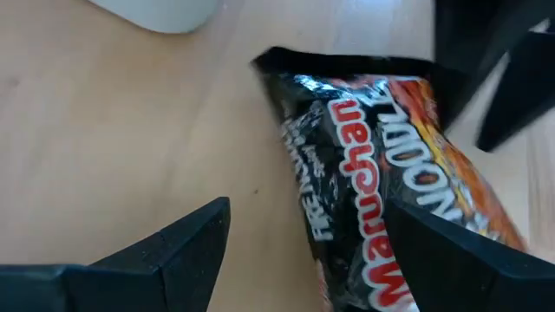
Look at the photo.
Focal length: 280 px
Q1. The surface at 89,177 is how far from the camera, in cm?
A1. Approximately 10.7 centimetres.

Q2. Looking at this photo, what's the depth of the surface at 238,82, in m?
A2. Looks like 0.140 metres.

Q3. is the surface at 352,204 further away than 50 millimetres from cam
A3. yes

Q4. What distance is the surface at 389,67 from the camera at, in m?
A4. Roughly 0.134 metres from the viewpoint.

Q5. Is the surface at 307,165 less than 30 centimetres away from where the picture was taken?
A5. yes

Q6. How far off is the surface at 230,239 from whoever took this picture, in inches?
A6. Approximately 4.8 inches.

